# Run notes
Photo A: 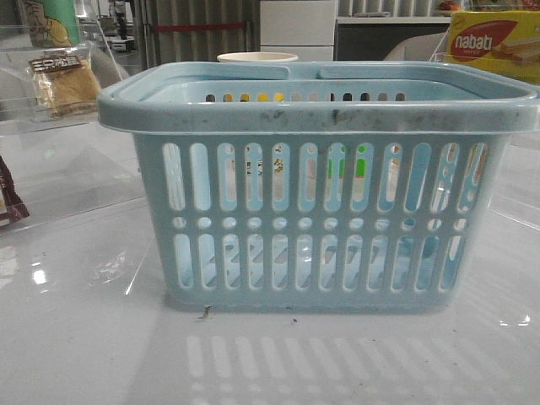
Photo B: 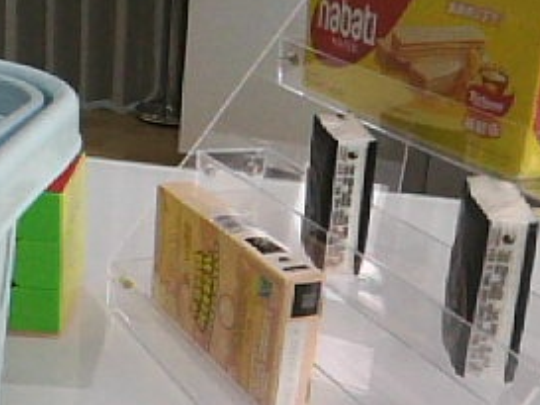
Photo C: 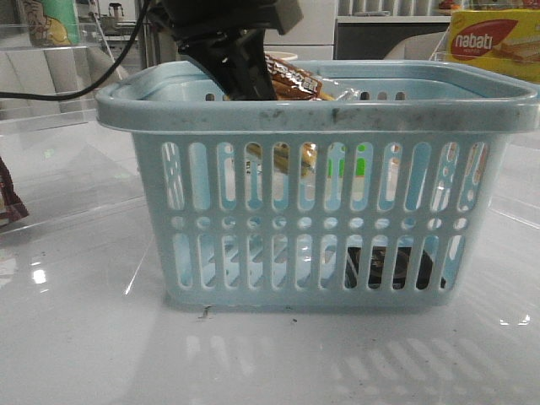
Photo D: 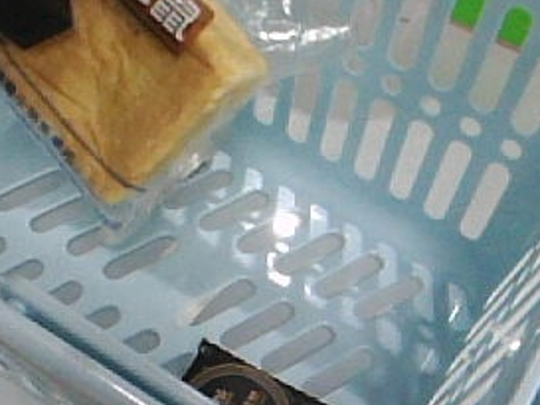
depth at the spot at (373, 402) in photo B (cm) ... 53.4
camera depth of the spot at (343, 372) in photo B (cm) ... 55.9
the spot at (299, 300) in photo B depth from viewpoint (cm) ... 47.3
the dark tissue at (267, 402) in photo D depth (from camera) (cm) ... 40.0
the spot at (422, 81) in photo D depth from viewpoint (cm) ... 40.7
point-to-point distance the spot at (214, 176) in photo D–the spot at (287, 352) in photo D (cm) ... 10.2
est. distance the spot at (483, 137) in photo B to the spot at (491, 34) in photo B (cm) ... 4.8
